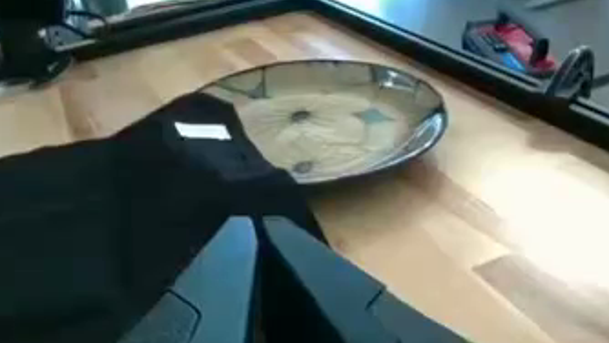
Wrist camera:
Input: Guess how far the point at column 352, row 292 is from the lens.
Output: 7.7 cm
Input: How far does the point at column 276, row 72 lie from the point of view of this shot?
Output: 54.7 cm
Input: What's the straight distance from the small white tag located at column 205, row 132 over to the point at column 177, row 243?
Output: 13.2 cm
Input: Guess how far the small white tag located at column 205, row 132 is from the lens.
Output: 46.9 cm
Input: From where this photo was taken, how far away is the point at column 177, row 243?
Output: 36.0 cm
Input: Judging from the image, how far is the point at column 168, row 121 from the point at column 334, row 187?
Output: 15.1 cm
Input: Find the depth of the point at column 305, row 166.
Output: 42.7 cm
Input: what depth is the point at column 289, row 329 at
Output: 8.4 cm
